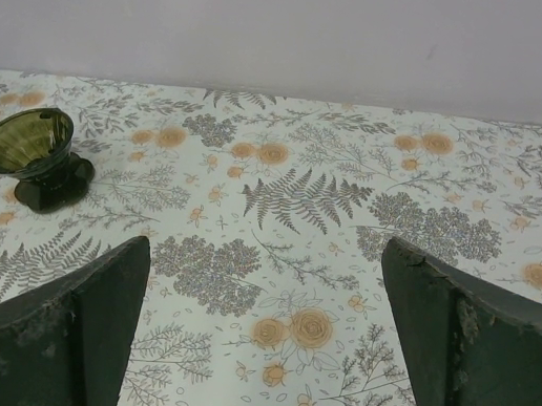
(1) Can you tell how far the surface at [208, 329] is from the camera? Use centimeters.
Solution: ~39.8 centimeters
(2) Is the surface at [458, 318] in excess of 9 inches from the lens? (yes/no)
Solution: no
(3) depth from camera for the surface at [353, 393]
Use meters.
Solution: ~0.357 meters
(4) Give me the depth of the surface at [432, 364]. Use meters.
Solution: ~0.107 meters
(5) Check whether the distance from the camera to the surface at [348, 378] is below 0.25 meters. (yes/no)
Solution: no
